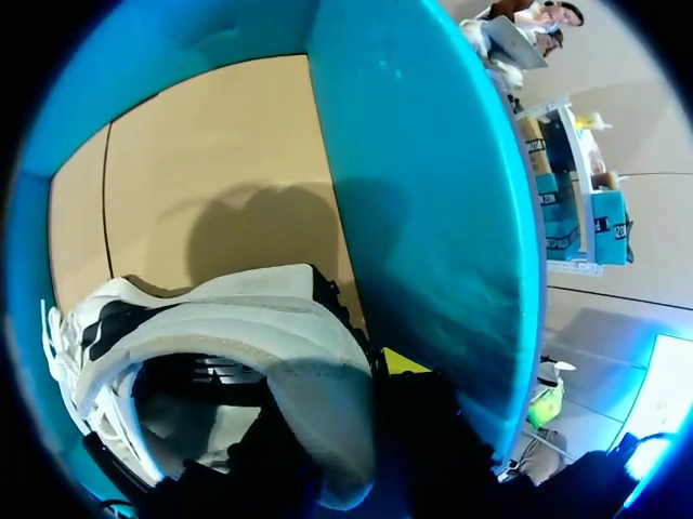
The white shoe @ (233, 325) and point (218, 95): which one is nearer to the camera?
The white shoe @ (233, 325).
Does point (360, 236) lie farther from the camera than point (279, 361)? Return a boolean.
True
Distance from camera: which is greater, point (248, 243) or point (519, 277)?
Point (248, 243).
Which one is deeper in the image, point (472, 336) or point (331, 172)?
Point (331, 172).
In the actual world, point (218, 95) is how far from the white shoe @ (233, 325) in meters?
0.184 m.
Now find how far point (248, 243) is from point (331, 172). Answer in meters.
0.079 m.
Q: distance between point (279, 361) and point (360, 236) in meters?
0.095 m.
